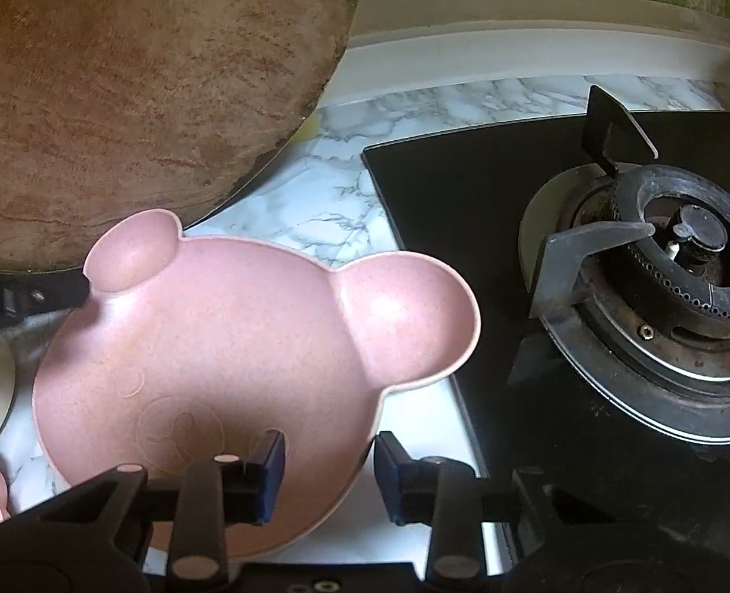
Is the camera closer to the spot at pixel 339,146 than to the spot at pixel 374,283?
No.
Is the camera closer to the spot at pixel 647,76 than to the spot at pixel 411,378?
No.
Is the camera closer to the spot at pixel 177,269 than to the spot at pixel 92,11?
No.
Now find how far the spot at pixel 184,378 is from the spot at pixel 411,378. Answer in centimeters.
12.2 cm.
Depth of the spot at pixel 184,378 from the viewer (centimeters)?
22.1 cm.
